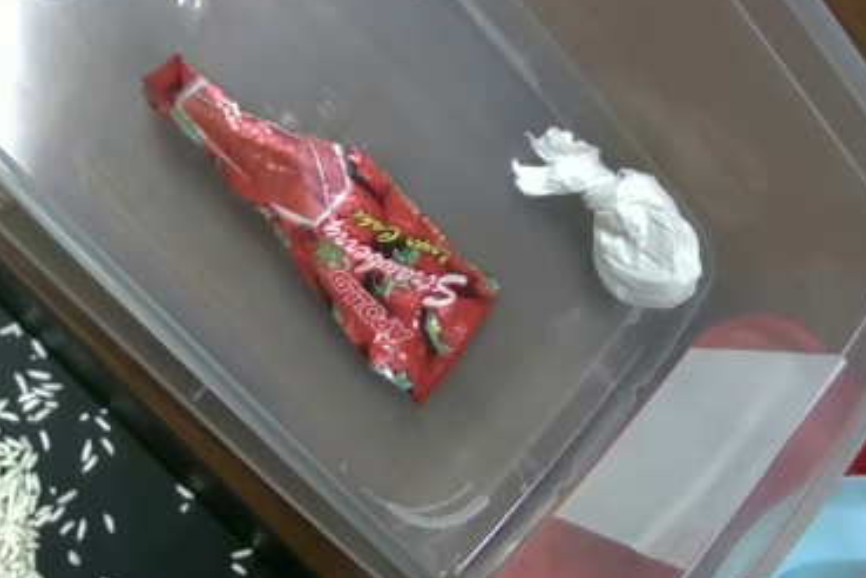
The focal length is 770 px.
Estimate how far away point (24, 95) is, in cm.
23.8
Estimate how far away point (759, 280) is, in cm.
27.3
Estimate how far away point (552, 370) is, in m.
0.29
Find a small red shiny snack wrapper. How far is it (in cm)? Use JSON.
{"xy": [409, 297], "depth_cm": 26.0}
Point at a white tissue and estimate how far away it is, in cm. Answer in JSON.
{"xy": [648, 269], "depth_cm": 27.0}
